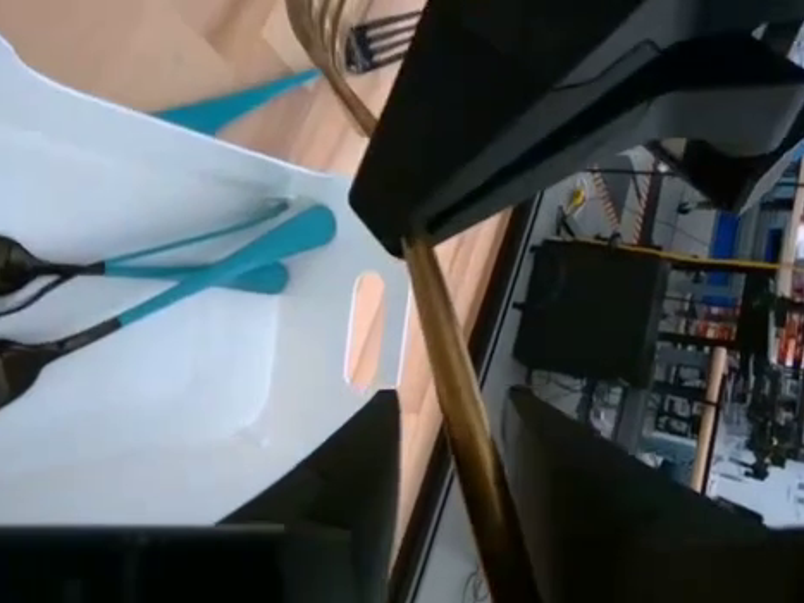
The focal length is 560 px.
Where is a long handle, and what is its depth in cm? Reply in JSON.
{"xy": [302, 233], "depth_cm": 26.4}
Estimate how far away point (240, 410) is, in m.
0.29
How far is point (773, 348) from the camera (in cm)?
263.9
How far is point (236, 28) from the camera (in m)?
0.26
